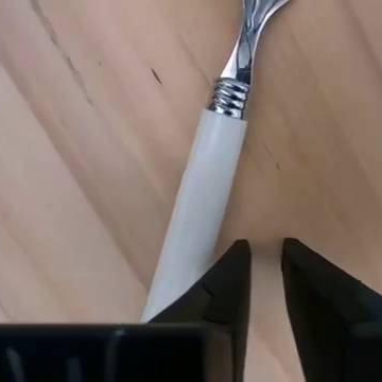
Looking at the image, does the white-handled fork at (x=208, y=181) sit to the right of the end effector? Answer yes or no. no
